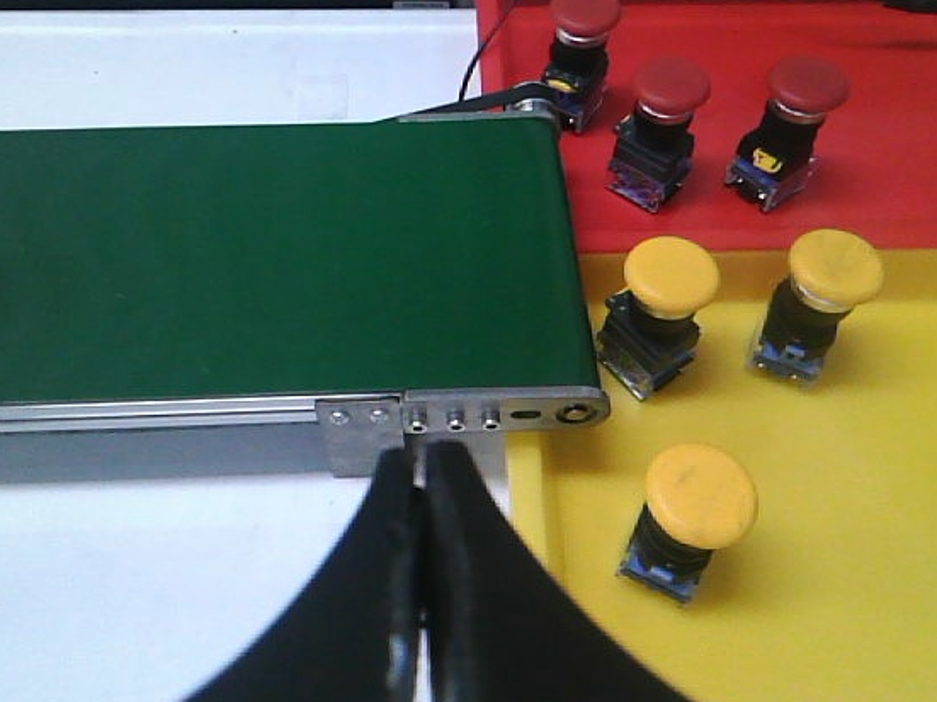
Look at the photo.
distance camera the yellow tray at (837, 607)
Use cm. Answer: 33.4 cm
I'm about to grab the yellow button at (701, 493). How wide is it? Use cm. Answer: 3.6 cm
Which has the lower depth value, the yellow button at (701, 493) or the red tray at (730, 5)? Answer: the yellow button
camera to the red button at (810, 85) distance pls
Use cm. Answer: 40.5 cm
